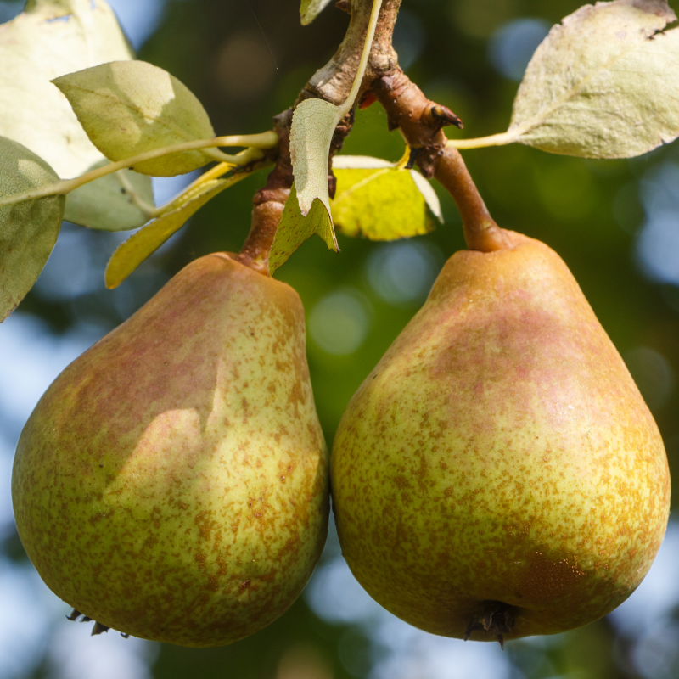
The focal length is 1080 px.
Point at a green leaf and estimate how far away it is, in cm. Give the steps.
Pixel: (137, 114)
Endpoints: (61, 76), (212, 156)
Size in pixels = sqrt((212 - 61)^2 + (156 - 76)^2) = 171 px
Real size ≈ 3.7 cm
Distance = focal length * real size / size in pixels = 1080 * 3.7 / 171 = 23.4 cm
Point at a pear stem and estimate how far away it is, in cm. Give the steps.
Pixel: (437, 154)
Endpoints: (388, 74), (496, 249)
Size in pixels = sqrt((496 - 388)^2 + (249 - 74)^2) = 206 px
Real size ≈ 4.8 cm
Distance = focal length * real size / size in pixels = 1080 * 4.8 / 206 = 25.2 cm
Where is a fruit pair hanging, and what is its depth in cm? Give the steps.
Pixel: (415, 461)
Endpoints: (13, 476), (659, 446)
Size in pixels = sqrt((659 - 13)^2 + (476 - 446)^2) = 647 px
Real size ≈ 13.6 cm
Distance = focal length * real size / size in pixels = 1080 * 13.6 / 647 = 22.7 cm
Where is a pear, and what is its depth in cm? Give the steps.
Pixel: (501, 459)
Endpoints: (491, 639), (511, 232)
Size in pixels = sqrt((511 - 491)^2 + (639 - 232)^2) = 407 px
Real size ≈ 8.5 cm
Distance = focal length * real size / size in pixels = 1080 * 8.5 / 407 = 22.6 cm
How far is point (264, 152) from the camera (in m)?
0.252
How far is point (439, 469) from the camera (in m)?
0.220
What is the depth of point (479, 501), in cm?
21.7
